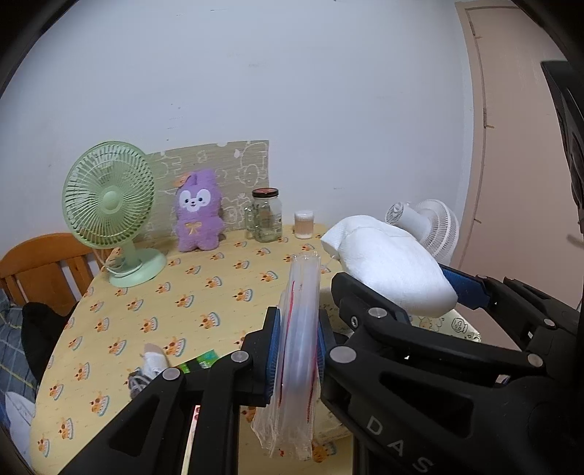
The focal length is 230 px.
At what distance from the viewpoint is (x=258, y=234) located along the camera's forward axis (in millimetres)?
612

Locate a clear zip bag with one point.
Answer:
(298, 347)

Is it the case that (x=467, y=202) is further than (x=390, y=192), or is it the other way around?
(x=467, y=202)

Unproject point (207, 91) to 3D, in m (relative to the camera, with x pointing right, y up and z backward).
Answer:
(-0.246, 0.466, -0.476)

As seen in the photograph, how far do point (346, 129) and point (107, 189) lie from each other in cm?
69.3

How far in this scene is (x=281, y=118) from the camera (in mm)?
581

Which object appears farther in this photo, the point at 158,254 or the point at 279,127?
the point at 279,127

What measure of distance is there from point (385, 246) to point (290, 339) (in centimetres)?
7.4

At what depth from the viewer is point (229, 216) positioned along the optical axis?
673 mm

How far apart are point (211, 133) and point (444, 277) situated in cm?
65.0

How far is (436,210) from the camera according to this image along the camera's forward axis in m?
0.685

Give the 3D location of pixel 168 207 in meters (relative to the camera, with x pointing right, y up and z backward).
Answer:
(-0.384, 0.146, -0.595)

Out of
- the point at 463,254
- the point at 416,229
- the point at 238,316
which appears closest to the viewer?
the point at 238,316

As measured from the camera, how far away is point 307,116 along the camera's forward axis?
23.61 inches

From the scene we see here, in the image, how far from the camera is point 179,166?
0.552 metres

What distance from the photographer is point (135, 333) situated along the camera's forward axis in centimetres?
30.1

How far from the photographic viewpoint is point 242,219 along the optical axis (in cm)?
69.2

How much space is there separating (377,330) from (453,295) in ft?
0.252
